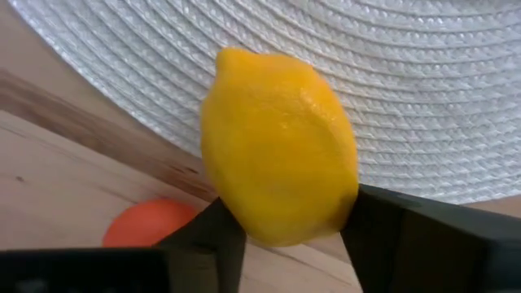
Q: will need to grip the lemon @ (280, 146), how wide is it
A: 49 mm
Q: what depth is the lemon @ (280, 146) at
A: 77 mm
